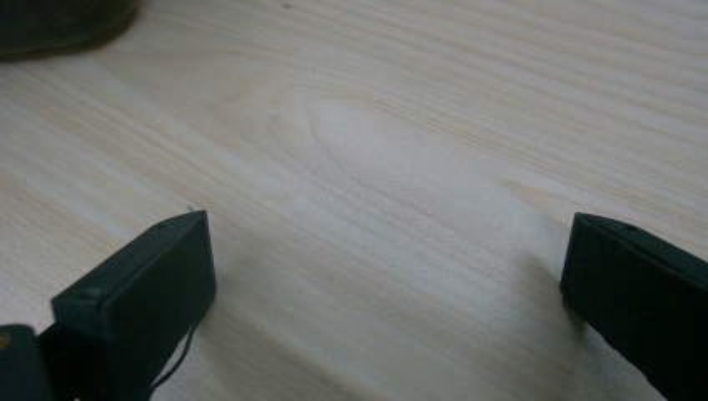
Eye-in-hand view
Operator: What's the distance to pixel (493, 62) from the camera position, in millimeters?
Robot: 137 millimeters
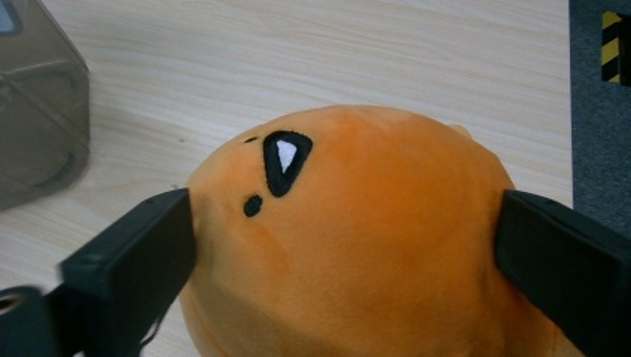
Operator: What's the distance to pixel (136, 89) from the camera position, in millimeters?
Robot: 245 millimeters
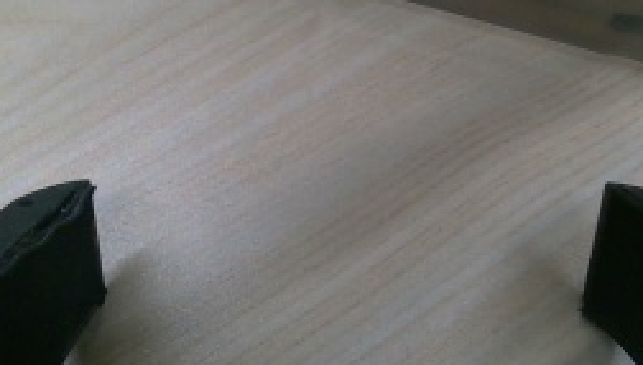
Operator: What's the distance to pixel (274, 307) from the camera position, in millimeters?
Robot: 102 millimeters
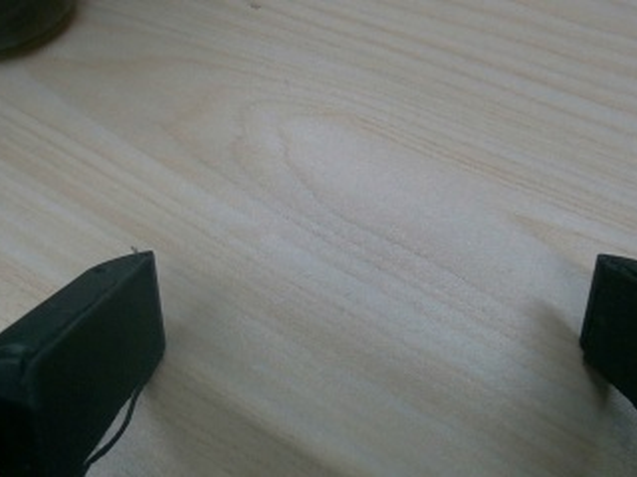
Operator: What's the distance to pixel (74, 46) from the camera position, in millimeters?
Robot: 146 millimeters
